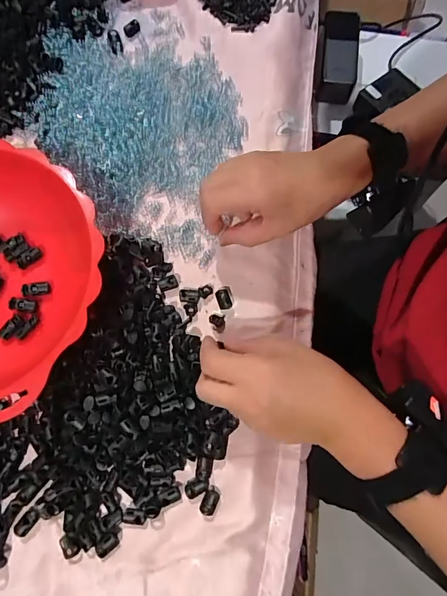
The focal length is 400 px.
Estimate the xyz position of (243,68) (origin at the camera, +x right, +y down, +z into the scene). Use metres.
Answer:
(0.024, -0.271, 0.476)

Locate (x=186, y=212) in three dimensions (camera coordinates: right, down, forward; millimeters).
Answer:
(-40, -93, 436)

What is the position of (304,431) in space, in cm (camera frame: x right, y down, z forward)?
(6.3, 10.3, 31.1)

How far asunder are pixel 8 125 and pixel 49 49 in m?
0.105

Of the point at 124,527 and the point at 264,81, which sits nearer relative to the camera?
the point at 124,527

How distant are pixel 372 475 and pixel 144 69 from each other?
1.606 ft

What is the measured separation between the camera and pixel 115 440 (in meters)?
0.355

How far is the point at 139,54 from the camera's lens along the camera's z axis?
1.608ft

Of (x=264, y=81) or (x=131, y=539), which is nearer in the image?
(x=131, y=539)

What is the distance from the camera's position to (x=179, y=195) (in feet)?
1.444

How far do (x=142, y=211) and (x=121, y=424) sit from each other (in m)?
0.220

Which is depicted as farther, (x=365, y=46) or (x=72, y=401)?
(x=365, y=46)

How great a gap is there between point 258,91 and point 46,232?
0.288 metres

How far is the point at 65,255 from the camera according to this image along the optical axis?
42.4cm

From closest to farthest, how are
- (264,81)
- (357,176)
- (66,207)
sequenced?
(357,176) < (66,207) < (264,81)

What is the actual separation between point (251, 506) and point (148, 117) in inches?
16.42

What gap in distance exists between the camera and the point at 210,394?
1.066 feet

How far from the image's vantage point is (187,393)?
368 millimetres

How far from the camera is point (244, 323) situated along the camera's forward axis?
1.317 feet

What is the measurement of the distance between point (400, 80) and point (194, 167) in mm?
378

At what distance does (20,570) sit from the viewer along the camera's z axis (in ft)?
1.166

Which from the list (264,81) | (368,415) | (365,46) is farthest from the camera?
(365,46)

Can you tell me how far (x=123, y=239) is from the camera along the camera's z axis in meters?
0.414
